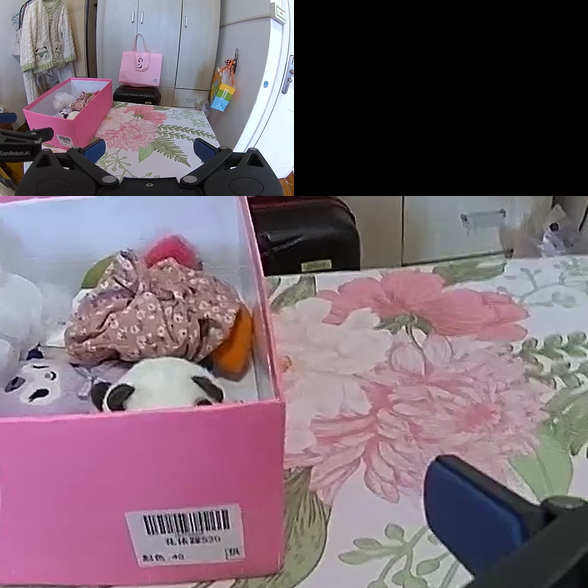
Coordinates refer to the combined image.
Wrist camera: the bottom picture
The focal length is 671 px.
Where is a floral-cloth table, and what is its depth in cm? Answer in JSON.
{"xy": [510, 380], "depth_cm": 42.5}
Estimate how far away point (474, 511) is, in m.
0.110
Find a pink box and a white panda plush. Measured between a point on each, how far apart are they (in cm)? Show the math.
Pink box: pixel (61, 460), depth ~ 26.6 cm
White panda plush: pixel (164, 384), depth ~ 33.3 cm
Difference across the image ~ 4.6 cm
Depth difference = 33.3 - 26.6 = 6.7 cm
Distance = sqrt(difference across the image**2 + depth difference**2) = sqrt(4.6**2 + 6.7**2) = 8.1 cm
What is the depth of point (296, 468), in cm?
37.7
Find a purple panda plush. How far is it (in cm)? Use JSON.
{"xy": [39, 384], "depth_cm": 40.0}
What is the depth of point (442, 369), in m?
0.446
